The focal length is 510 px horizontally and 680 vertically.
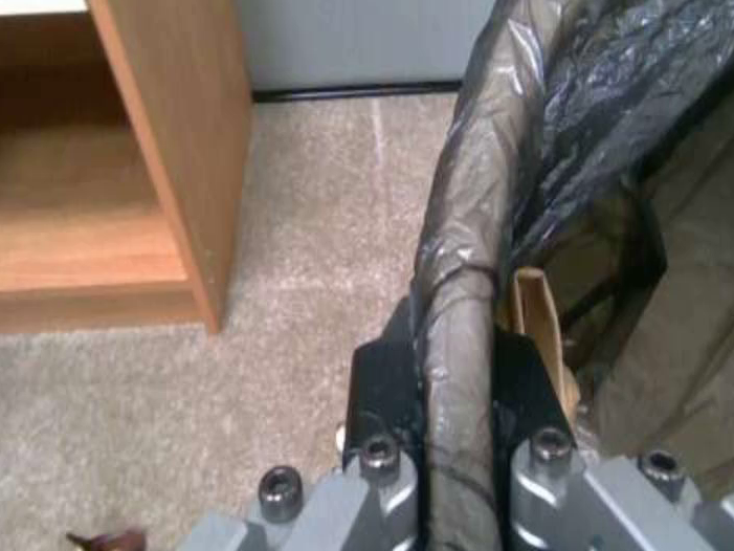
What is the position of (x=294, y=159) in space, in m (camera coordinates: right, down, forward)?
(-0.096, -0.119, 0.718)

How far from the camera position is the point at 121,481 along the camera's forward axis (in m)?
0.520

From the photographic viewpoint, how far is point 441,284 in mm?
115

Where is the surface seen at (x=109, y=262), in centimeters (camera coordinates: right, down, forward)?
(-27.3, -1.0, 56.5)

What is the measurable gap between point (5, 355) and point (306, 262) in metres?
0.348

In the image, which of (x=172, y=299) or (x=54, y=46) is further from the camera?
(x=54, y=46)

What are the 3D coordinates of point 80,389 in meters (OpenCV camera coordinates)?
(-0.313, 0.094, 0.575)

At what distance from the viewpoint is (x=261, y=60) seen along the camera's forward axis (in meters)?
0.721

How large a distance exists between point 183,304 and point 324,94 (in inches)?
12.73

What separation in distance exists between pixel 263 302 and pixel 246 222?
10.2 cm

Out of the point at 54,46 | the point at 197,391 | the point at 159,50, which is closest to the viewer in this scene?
the point at 159,50

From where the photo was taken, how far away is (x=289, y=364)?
57.6 centimetres

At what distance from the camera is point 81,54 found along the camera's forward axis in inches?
29.32

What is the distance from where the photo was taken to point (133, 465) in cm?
52.8

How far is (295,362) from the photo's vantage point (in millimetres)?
575

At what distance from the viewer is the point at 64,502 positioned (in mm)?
512

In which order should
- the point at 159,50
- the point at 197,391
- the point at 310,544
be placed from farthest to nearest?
1. the point at 197,391
2. the point at 159,50
3. the point at 310,544

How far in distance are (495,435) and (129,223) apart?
1.877 feet

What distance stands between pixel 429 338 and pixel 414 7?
61.0 cm

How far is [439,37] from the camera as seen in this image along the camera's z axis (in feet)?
2.248

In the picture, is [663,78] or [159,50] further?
[159,50]

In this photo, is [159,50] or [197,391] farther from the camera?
[197,391]

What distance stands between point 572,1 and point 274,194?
59.3 centimetres
